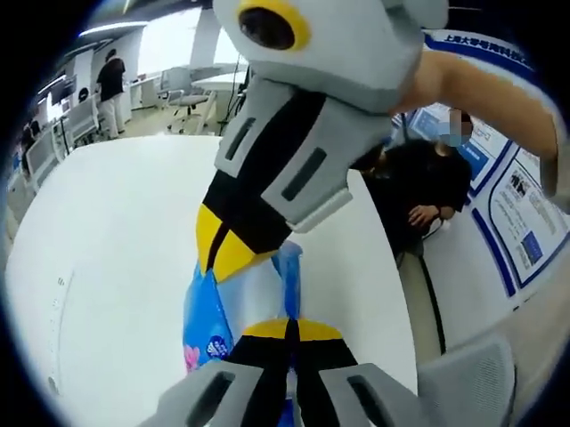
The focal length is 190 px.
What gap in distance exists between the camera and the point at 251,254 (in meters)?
0.087

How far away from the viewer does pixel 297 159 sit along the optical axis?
3.00 inches

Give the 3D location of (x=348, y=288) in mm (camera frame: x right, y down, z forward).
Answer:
(79, 81, 254)

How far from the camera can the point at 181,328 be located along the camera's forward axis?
0.166 metres

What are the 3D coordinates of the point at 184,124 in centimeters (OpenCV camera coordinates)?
(-151.6, -151.2, 196.5)

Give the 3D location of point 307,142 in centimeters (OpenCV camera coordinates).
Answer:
(0.6, -3.8, 7.3)

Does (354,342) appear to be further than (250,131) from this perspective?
Yes

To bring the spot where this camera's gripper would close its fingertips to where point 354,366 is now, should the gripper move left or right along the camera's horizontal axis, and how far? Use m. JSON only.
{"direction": "right", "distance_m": 0.025}

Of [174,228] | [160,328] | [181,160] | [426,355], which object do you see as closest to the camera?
[160,328]

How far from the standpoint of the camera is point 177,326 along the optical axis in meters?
0.166

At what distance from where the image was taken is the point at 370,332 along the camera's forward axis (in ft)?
0.710

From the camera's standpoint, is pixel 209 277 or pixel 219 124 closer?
pixel 209 277

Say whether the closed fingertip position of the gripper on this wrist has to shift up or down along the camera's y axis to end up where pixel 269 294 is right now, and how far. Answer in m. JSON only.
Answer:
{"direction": "down", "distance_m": 0.026}

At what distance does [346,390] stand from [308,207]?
2.80 inches

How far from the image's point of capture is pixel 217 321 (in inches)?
4.10

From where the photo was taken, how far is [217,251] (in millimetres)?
103

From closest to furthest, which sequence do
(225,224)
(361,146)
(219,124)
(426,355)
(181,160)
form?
(361,146) < (225,224) < (181,160) < (426,355) < (219,124)

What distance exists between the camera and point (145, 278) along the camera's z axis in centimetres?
18.5

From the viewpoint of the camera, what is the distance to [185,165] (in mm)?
341

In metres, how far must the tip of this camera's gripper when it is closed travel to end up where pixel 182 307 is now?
0.147

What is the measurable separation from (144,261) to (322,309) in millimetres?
253

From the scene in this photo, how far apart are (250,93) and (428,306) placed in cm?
166.4

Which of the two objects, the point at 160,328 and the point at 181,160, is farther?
the point at 181,160

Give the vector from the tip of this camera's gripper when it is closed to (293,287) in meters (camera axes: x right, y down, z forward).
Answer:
(0.002, -0.011, 0.008)

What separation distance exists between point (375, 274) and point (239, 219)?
0.852 feet

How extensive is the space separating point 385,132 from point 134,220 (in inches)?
13.67
